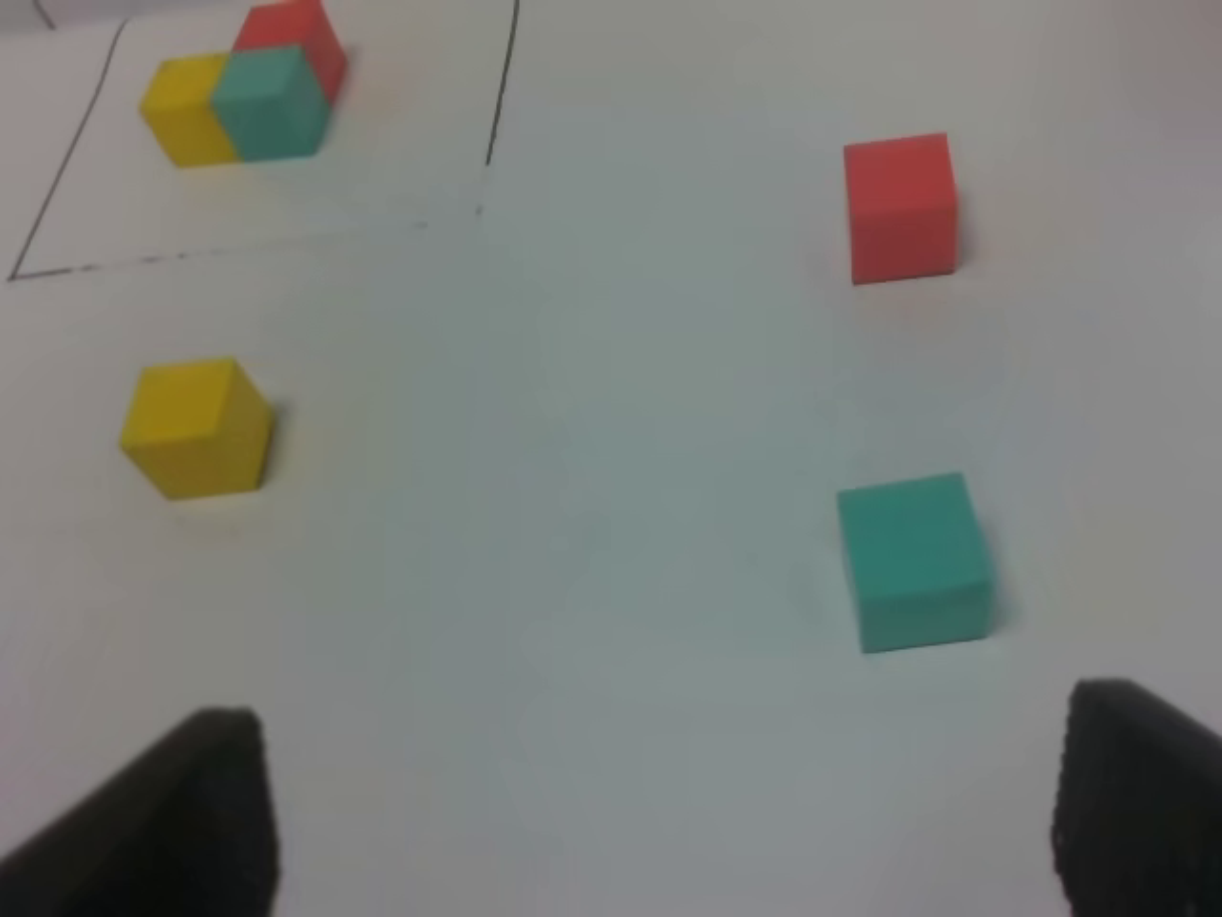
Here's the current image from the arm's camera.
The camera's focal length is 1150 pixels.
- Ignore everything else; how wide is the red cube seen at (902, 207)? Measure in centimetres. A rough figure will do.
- About 4 centimetres.
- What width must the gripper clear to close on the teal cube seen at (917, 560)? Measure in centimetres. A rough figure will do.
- About 4 centimetres.
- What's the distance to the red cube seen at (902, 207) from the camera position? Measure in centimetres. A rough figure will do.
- About 45 centimetres.
